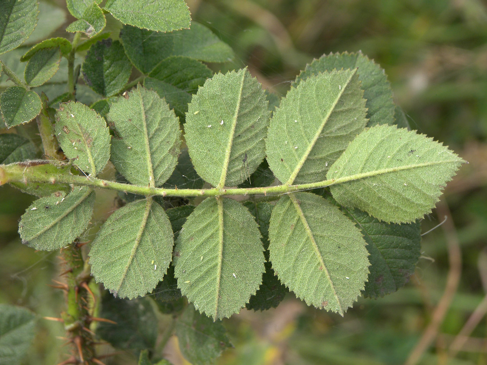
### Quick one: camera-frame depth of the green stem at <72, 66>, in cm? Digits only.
10.7

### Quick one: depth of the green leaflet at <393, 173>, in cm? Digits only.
9.8

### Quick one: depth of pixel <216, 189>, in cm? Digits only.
10.0

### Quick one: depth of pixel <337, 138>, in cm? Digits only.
10.2

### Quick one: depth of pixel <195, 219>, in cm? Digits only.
10.0

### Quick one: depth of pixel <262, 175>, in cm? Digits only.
11.0

